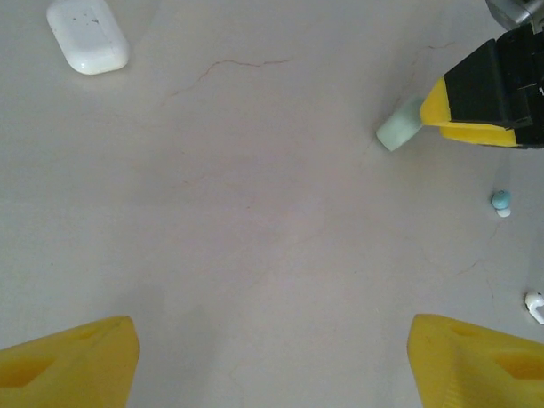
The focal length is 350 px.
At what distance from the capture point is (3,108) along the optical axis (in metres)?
0.23

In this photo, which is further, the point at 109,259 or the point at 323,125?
the point at 323,125

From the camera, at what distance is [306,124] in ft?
1.02

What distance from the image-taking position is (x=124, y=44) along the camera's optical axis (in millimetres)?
254

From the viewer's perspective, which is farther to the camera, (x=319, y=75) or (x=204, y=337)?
(x=319, y=75)

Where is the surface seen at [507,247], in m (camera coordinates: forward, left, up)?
(0.356, -0.240, -0.044)

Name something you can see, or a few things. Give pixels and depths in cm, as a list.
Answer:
- teal earbud (502, 201): 35.6 cm
- white charging case (87, 33): 24.2 cm
- white earbud (535, 303): 33.9 cm

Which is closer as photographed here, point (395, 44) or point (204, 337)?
point (204, 337)

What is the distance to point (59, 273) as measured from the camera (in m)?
0.22

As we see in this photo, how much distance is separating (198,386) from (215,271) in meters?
0.07

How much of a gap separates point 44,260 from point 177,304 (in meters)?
0.09

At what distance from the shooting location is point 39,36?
25.1 cm

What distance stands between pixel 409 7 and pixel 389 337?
0.36 m

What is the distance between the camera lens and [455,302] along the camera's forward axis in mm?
316

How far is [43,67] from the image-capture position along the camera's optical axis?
0.807ft

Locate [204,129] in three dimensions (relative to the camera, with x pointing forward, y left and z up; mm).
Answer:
(276, 54, 59)

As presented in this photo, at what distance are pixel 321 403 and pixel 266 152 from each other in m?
0.20

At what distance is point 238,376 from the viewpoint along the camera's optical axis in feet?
0.78
